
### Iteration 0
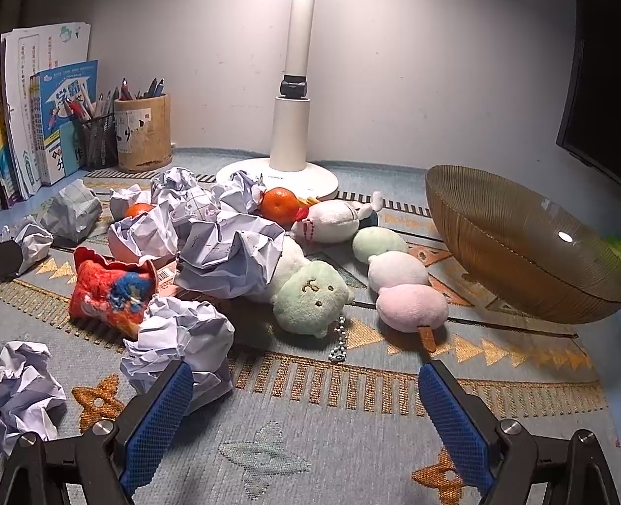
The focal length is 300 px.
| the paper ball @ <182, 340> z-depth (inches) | 4.9 |

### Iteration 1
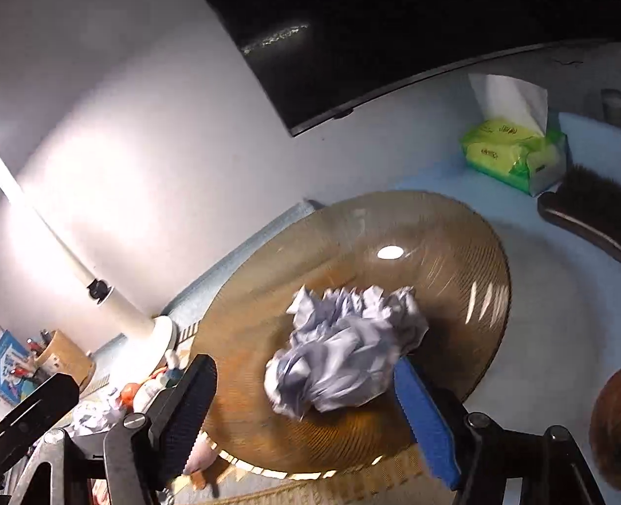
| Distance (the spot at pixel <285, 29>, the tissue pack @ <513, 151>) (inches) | 11.6 |

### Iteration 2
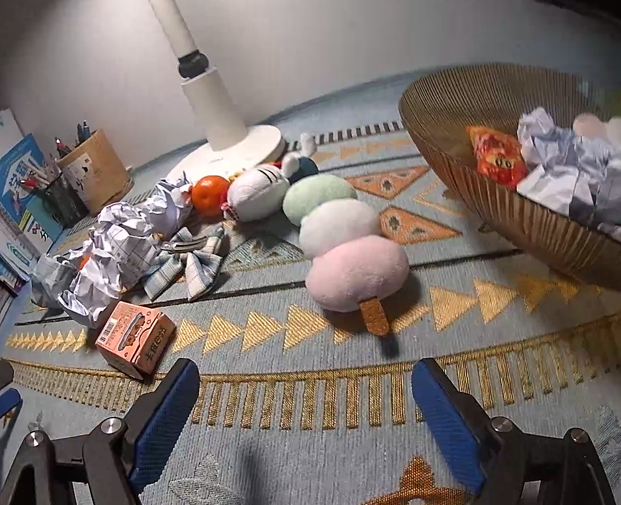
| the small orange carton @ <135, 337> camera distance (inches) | 6.5 |
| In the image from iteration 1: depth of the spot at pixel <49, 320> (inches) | 18.2 |

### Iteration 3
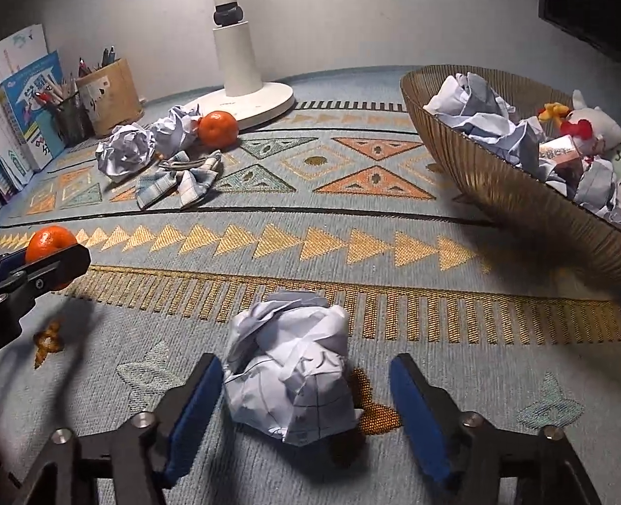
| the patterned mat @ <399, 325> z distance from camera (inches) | 5.4 |

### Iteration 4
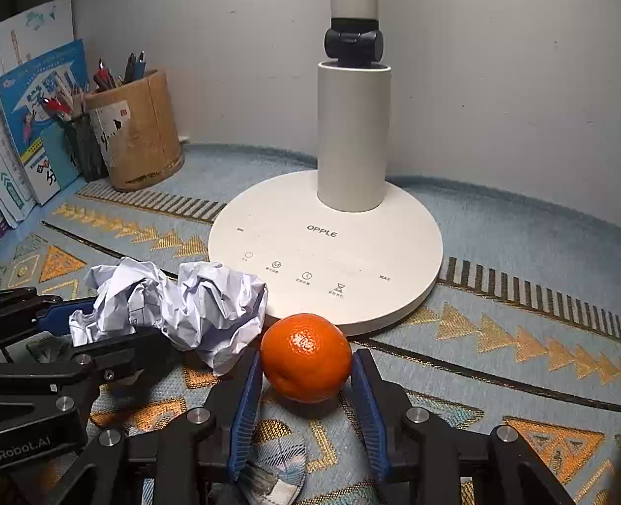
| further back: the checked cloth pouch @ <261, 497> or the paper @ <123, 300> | paper |
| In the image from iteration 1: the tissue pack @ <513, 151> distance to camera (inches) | 11.7 |
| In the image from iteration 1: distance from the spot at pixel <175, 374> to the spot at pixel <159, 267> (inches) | 8.6 |
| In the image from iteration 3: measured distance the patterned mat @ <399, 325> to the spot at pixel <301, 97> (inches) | 13.3 |
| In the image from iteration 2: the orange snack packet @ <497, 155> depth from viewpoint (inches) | 7.0 |
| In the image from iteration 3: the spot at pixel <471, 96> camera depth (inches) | 6.3 |
